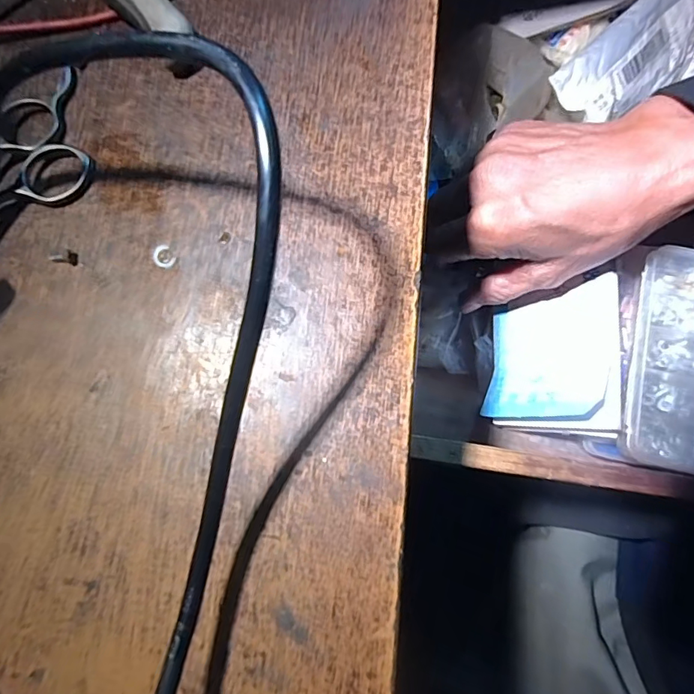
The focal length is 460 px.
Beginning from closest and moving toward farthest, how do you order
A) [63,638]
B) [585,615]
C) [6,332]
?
[63,638] < [6,332] < [585,615]

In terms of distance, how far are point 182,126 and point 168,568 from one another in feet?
0.557

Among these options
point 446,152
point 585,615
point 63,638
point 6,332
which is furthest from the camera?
point 585,615

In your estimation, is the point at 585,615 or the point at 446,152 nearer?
the point at 446,152

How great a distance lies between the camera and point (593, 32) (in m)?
0.321

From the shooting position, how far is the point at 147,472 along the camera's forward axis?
0.164m

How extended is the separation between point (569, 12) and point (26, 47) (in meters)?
0.330

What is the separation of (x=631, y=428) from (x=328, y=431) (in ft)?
0.642

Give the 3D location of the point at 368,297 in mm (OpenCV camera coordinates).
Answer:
(8, -19, 174)

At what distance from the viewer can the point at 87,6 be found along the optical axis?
0.207 meters

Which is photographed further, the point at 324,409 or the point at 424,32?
the point at 424,32

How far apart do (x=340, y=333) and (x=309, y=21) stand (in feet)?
0.446

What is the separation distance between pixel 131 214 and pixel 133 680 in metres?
0.166

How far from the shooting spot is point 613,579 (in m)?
0.376

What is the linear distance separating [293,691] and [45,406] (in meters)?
0.131

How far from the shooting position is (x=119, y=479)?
16.4 centimetres

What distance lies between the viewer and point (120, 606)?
15.5cm

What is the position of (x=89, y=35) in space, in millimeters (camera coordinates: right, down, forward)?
(-113, -137, 203)

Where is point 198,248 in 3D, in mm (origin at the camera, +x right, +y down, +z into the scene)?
(-58, -38, 181)

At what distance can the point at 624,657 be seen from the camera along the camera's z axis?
0.366 m

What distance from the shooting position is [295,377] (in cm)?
16.9

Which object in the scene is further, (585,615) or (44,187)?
(585,615)

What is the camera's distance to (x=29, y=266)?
183 millimetres
